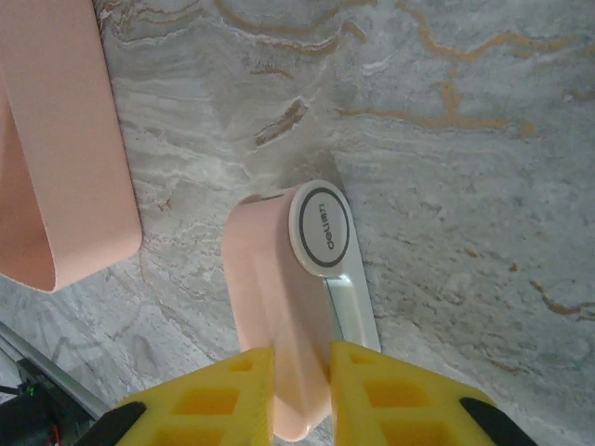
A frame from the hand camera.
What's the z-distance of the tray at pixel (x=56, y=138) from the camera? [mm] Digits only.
150
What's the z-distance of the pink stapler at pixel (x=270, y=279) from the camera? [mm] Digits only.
88
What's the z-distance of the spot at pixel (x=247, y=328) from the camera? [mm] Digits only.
95
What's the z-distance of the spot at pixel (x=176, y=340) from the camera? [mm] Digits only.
194
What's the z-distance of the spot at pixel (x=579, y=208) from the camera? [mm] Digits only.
73
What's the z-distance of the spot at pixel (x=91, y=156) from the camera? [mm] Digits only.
164
